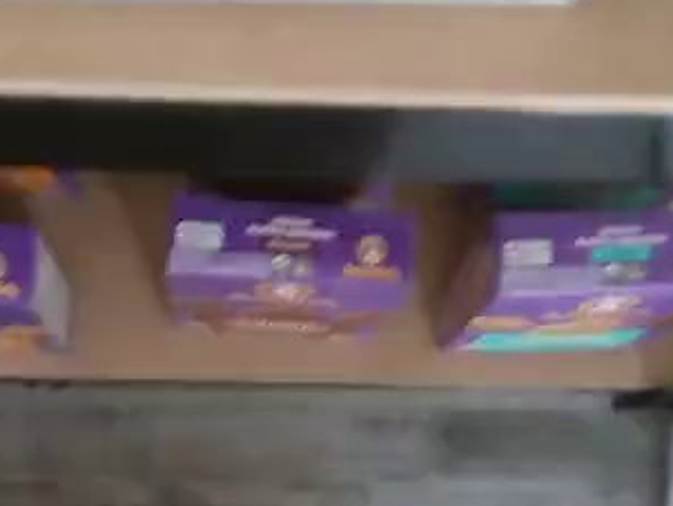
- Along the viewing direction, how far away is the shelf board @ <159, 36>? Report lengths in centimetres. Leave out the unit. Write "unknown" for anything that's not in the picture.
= 29.9
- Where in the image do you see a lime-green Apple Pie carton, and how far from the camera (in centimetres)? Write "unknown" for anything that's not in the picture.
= unknown
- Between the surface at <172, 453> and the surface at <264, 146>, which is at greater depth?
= surface at <172, 453>
